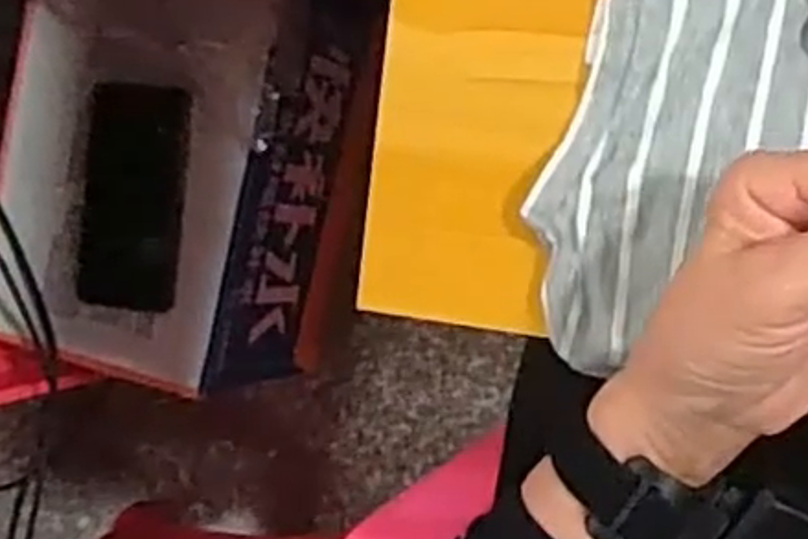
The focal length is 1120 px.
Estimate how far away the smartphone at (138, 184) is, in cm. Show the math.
Opposite edges: (141, 84), (121, 312)
Real size across the line of sight ~ 17.4 cm
Size in pixels = sqrt((141 - 121)**2 + (312 - 84)**2) = 229 px
Distance from the camera = focal length * real size / size in pixels = 1120 * 17.4 / 229 = 85.1 cm
